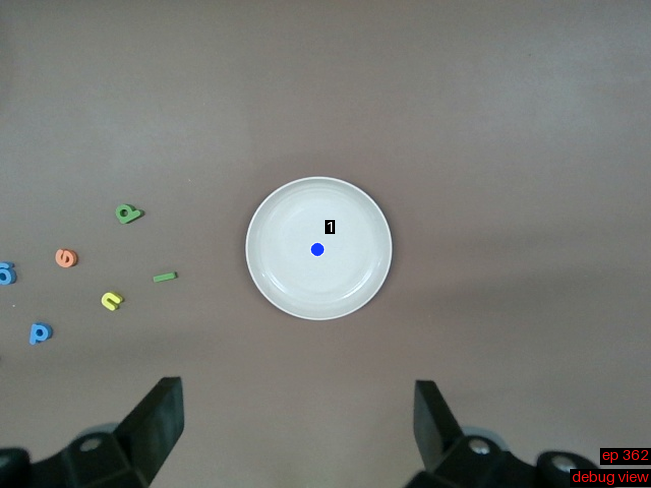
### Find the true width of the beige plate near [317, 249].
19.9 centimetres.

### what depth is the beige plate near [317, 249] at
55.4 centimetres.

